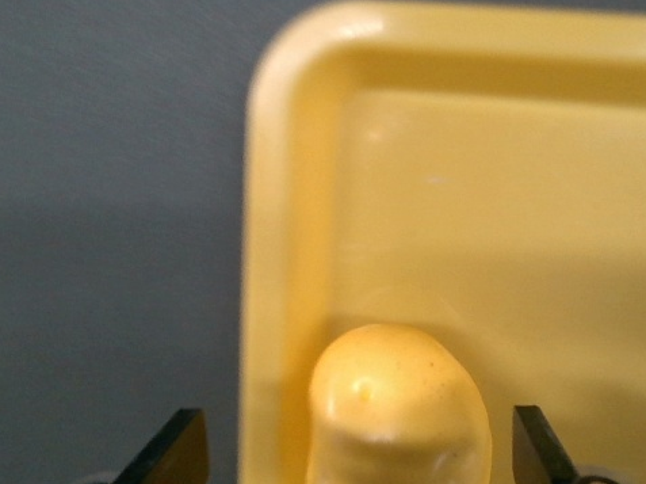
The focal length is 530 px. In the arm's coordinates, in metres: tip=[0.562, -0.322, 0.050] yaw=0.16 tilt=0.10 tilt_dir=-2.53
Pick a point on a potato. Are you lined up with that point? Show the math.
Potato: at (398, 434)
Where the gripper would land: (364, 431)
Error right in the image ≈ 0.011 m
Error up in the image ≈ -0.001 m
Image right, in the arm's axes = (cos(yaw), sin(yaw)) = (cos(0.16), sin(0.16)) = (0.987, 0.159)
Image up, in the arm's axes = (-sin(yaw), cos(yaw)) = (-0.159, 0.987)
Move = error right * image right + error up * image up = 0.011 * (0.987, 0.159) + (-0.001) * (-0.159, 0.987) = (0.011, 0.001) m
Target = tip + move = (0.562, -0.322) + (0.011, 0.001) = (0.573, -0.321) m
Length of the move = sqrt(0.011^2 + 0.001^2) = 0.011 m
Lined up (within 0.02 m)? 0.011 < 0.02, so yes
